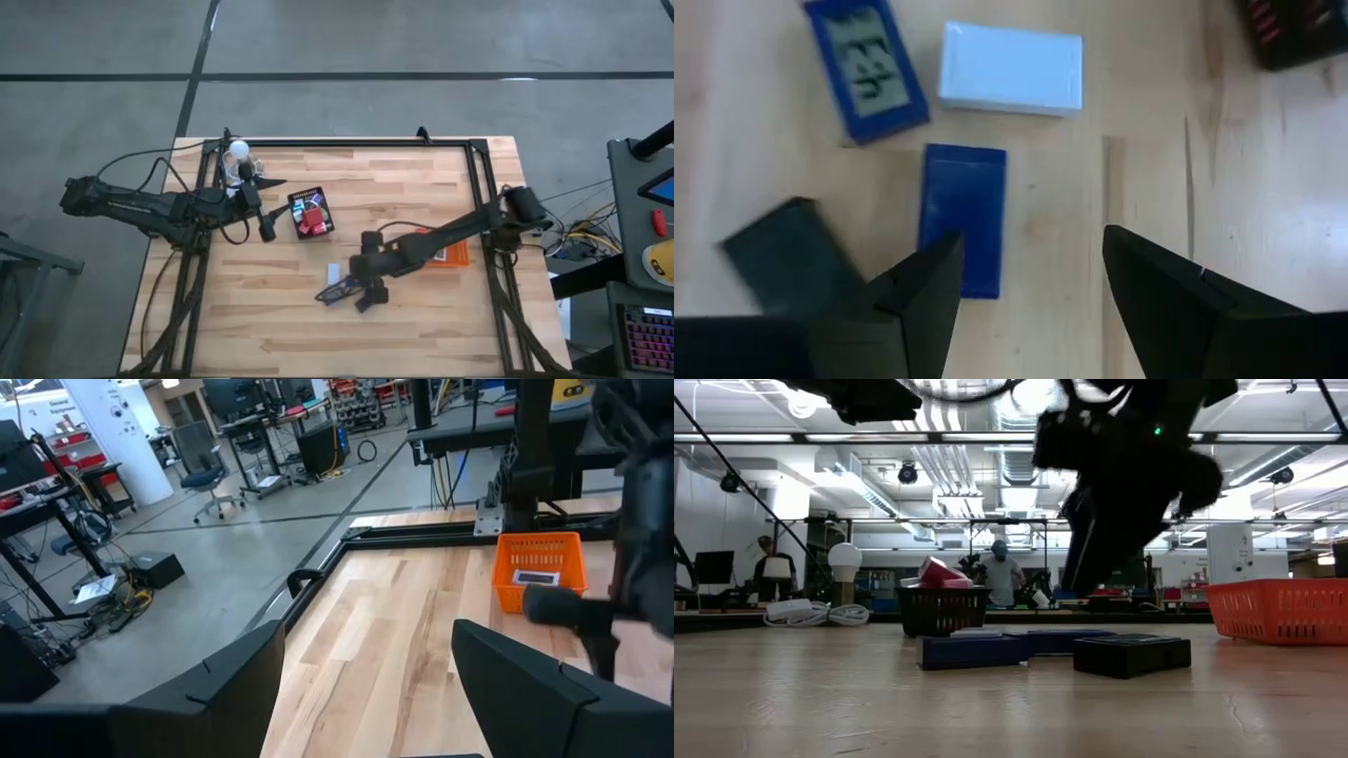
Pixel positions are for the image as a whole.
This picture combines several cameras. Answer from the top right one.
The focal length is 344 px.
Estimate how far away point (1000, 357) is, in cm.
15.1
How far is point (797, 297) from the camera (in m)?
0.128
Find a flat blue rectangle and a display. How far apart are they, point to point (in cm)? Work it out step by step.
Flat blue rectangle: pixel (962, 220), depth ≈ 13.8 cm
Display: pixel (866, 65), depth ≈ 14.3 cm
Difference across the image ≈ 7.6 cm
Depth difference = 14.3 - 13.8 = 0.5 cm
Total distance = √(difference across the image² + depth difference²) = √(7.6² + 0.5²) = 7.6 cm
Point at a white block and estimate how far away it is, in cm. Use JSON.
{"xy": [1011, 69], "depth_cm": 14.8}
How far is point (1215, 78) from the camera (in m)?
0.178
